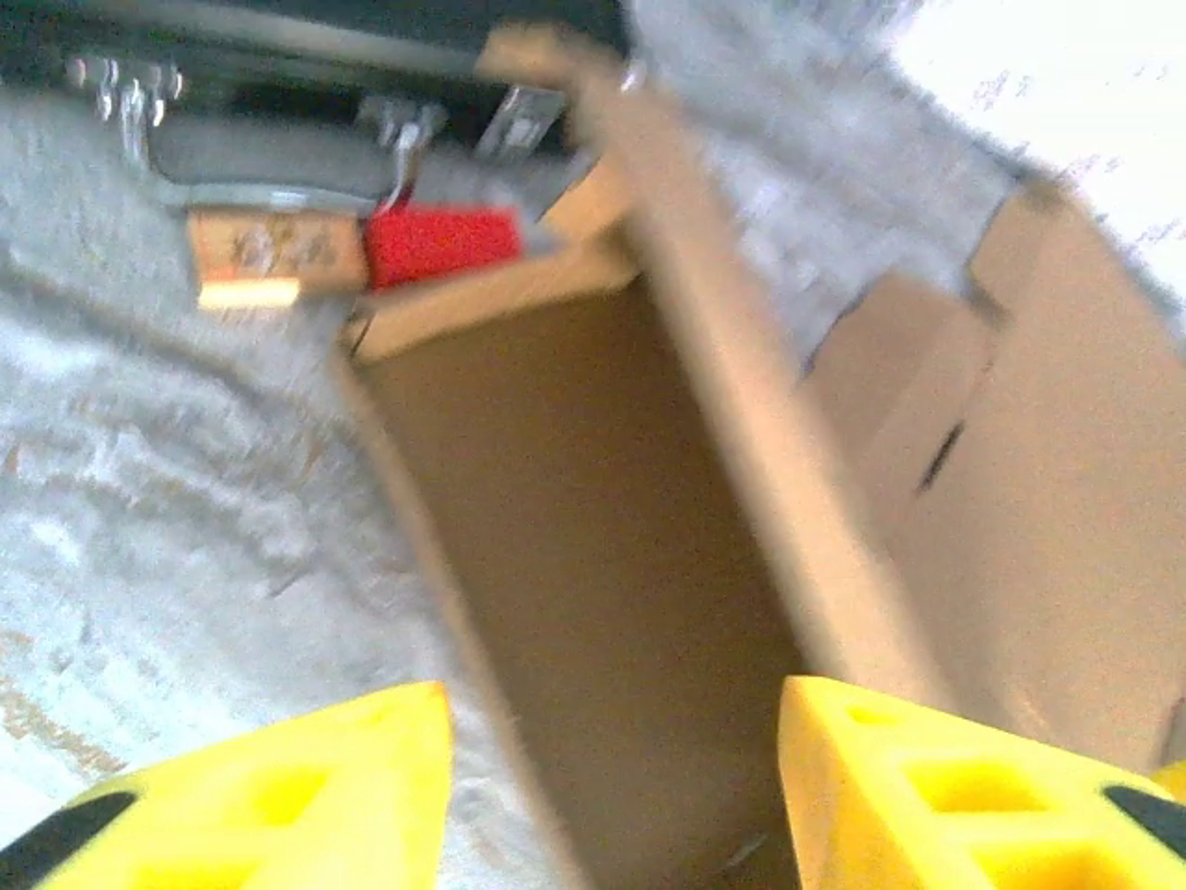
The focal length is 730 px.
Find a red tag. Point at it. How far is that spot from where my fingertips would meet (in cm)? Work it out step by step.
Where the fingertips would meet: pixel (612, 719), depth ≈ 9.3 cm
Red tag: pixel (447, 243), depth ≈ 29.0 cm
Ahead = object depth - fingertip depth = 29.0 - 9.3 = 19.7 cm
Right of the fingertips ≈ -6.3 cm
Down from the fingertips ≈ -11.6 cm
Distance = √(ahead² + right² + down²) = √(19.7² + (-6.3)² + (-11.6)²) = 23.7 cm
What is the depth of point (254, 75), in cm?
25.8
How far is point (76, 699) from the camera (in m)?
0.23
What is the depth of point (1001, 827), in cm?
5.7
